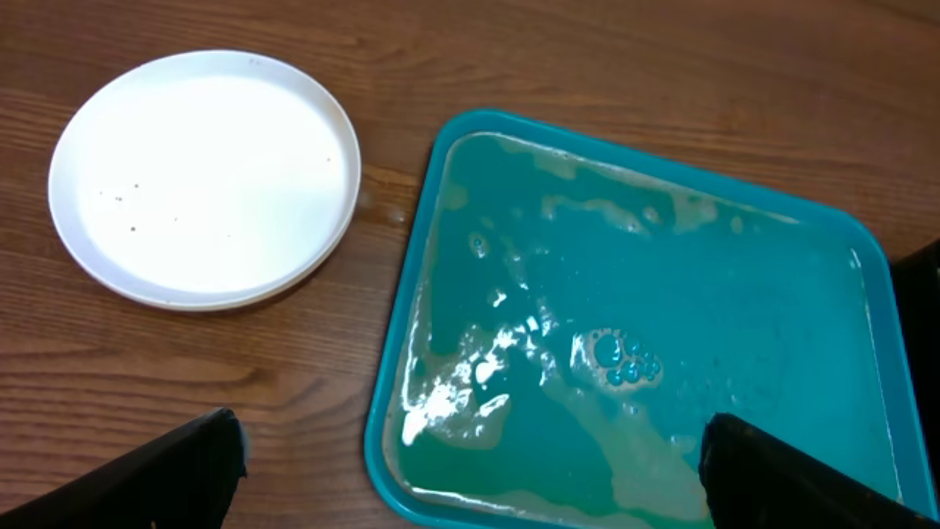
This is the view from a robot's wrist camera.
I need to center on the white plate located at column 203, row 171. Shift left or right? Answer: Looks like left.
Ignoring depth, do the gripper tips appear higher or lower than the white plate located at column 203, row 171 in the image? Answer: In the image, the gripper tips appear lower than the white plate located at column 203, row 171.
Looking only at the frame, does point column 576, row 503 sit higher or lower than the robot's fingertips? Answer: In the frame, point column 576, row 503 appears lower than the robot's fingertips.
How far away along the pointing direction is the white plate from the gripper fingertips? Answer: Close to 252 millimetres.
